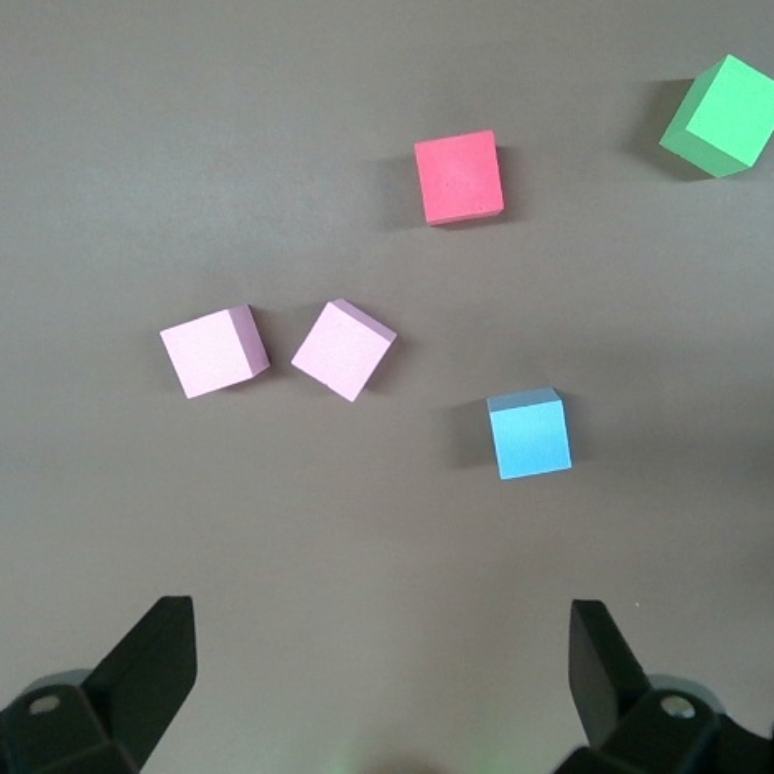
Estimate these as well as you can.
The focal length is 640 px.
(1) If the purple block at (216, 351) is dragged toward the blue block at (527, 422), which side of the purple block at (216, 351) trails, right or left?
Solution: Left
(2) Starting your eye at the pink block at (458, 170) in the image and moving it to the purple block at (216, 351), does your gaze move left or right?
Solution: Left
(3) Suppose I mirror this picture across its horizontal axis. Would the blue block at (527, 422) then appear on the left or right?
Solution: Right
